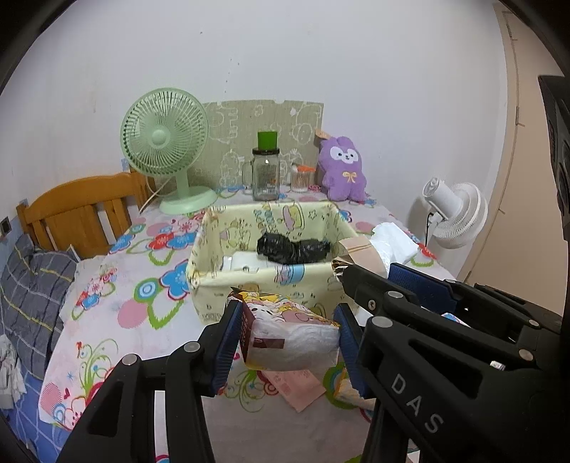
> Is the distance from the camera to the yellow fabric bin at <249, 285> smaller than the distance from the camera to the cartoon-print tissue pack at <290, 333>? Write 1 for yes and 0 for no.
0
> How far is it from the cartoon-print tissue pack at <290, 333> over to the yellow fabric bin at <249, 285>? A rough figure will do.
12 cm.
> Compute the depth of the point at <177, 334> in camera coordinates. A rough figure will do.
24 cm.
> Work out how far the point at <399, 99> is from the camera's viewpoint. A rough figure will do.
57 cm.
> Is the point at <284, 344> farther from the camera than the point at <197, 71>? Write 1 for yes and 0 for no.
0
